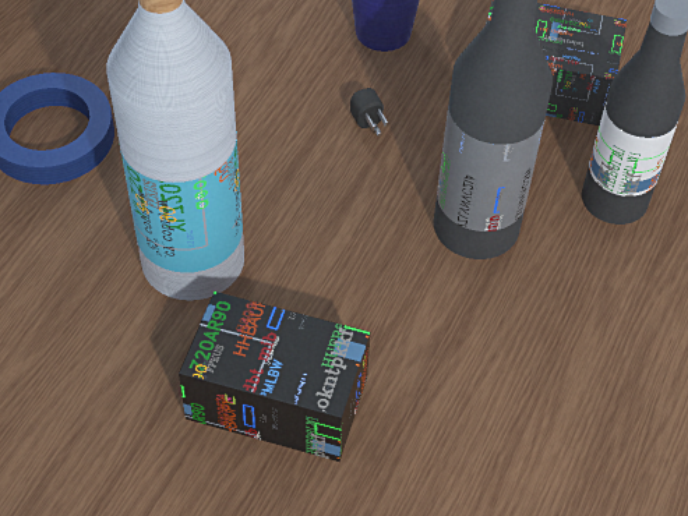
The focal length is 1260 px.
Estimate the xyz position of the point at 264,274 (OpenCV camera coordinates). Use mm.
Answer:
(-67, 14, 1070)

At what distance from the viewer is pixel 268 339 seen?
3.110 ft

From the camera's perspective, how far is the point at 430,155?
1153 mm

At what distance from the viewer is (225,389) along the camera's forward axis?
0.929 meters

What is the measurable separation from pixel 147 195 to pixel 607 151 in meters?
0.384

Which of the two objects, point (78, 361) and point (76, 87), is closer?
point (78, 361)

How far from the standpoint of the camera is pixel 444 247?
109.1 centimetres

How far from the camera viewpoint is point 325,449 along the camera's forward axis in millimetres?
958

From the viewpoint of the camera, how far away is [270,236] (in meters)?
1.094

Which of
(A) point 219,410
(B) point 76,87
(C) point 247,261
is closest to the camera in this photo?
(A) point 219,410

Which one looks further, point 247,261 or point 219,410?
point 247,261

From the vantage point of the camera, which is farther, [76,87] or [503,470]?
[76,87]

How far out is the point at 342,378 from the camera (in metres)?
0.930

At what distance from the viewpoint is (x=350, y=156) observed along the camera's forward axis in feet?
3.771

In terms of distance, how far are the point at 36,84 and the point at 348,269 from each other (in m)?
0.344

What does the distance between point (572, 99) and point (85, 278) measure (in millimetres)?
468

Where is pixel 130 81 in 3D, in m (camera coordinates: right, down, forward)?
(-0.146, -0.121, 0.863)

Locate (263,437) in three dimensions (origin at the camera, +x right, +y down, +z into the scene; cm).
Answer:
(-6.2, 13.8, 97.2)

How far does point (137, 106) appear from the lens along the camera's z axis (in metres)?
0.868

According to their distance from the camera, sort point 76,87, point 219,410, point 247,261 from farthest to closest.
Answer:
point 76,87 → point 247,261 → point 219,410

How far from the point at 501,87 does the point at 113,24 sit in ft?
1.576

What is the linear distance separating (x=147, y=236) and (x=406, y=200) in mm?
247

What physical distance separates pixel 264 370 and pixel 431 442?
5.84 inches
